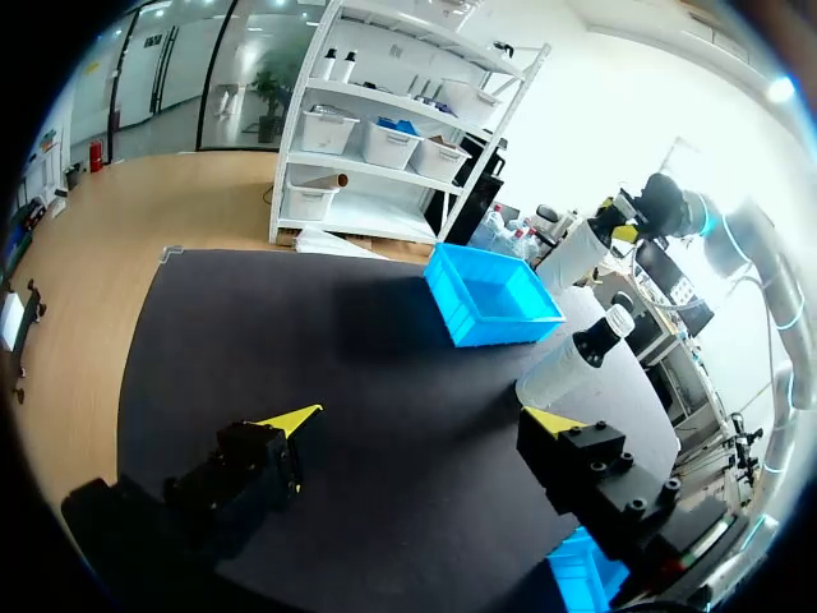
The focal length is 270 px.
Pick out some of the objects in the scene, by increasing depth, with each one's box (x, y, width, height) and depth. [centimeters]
- white bottle: [516, 304, 118, 106], 29.0 cm
- blue plastic bin: [424, 243, 140, 104], 51.1 cm
- white metal shelf: [306, 78, 185, 62], 104.8 cm
- white storage bin: [301, 107, 59, 48], 108.0 cm
- white storage bin: [438, 79, 64, 49], 115.4 cm
- white storage bin: [363, 121, 60, 49], 121.2 cm
- white metal shelf: [287, 142, 175, 53], 123.0 cm
- cardboard tube: [300, 174, 49, 15], 133.4 cm
- white storage bin: [282, 179, 58, 42], 133.5 cm
- white storage bin: [411, 139, 60, 44], 136.1 cm
- white metal shelf: [280, 189, 157, 55], 166.7 cm
- white bottle: [468, 204, 36, 45], 207.7 cm

